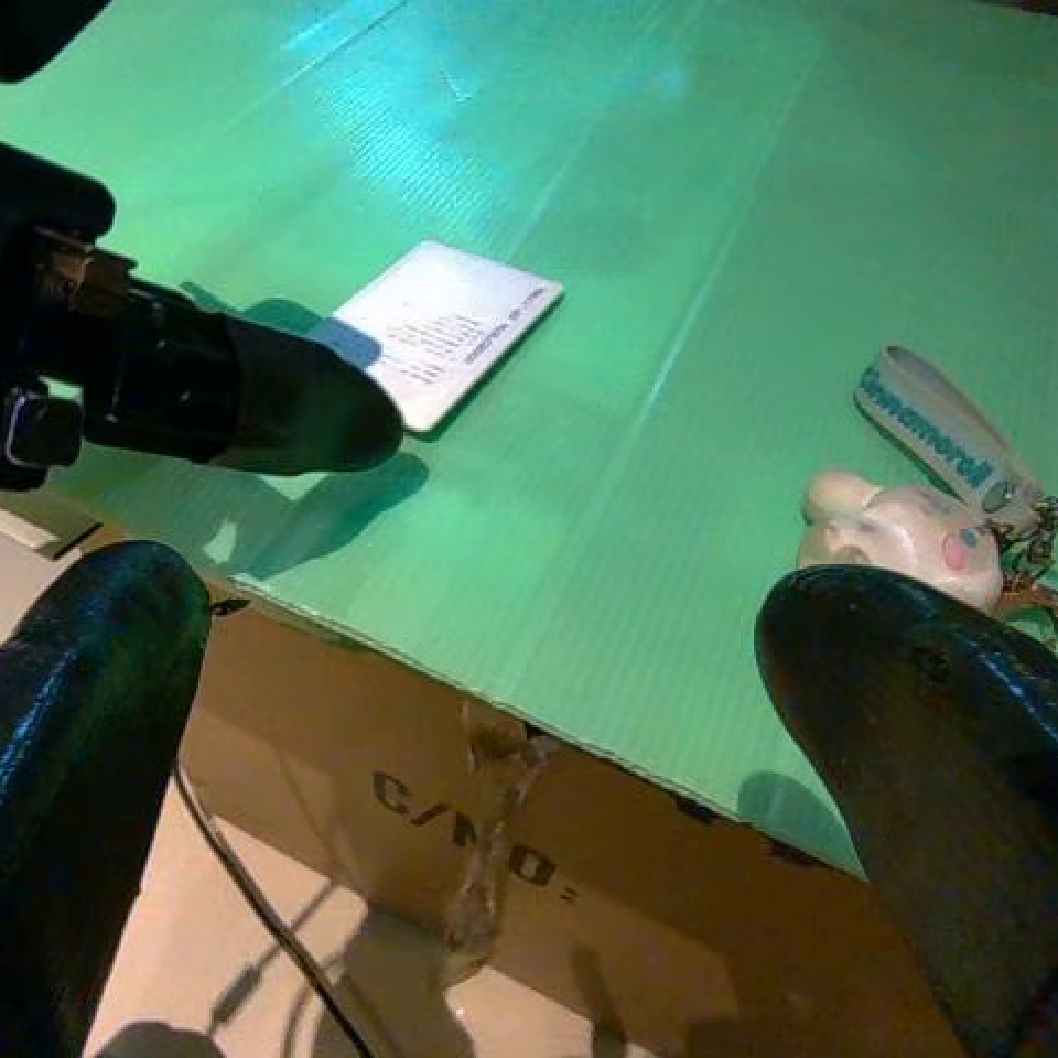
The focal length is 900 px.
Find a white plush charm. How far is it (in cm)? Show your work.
Location: (922, 534)
Endpoints: (806, 514), (999, 559)
Size in pixels = √((999 - 806)² + (559 - 514)²) = 198 px
Physical size ≈ 4.1 cm
Depth = focal length × physical size / size in pixels = 900 × 4.1 / 198 = 18.6 cm
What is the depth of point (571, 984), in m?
0.56
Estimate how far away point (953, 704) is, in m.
0.07
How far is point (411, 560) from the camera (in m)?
0.21
